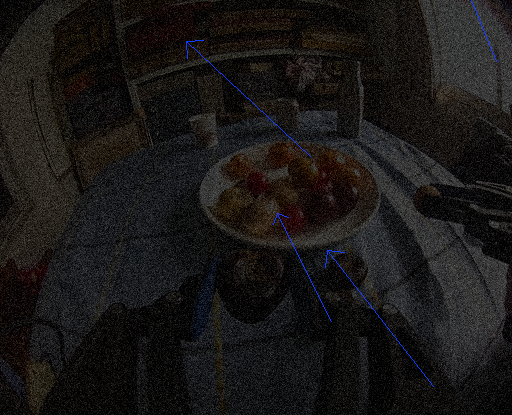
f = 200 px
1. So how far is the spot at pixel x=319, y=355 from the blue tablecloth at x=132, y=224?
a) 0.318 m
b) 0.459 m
a)
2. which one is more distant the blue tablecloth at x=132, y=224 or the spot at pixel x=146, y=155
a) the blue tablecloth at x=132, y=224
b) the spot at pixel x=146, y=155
b)
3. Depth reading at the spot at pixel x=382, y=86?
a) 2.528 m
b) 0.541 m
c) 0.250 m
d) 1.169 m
d)
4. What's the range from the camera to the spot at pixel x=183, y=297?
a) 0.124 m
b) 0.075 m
b)
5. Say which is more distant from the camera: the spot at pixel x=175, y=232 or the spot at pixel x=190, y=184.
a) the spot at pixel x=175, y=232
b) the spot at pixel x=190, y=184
b)
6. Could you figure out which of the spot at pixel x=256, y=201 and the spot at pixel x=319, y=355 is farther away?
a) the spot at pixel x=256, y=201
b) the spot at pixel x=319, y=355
a)
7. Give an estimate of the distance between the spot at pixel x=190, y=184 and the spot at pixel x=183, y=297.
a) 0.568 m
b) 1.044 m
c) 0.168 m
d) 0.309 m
d)
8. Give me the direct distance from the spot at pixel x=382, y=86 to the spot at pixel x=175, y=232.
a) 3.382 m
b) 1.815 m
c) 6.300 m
b)
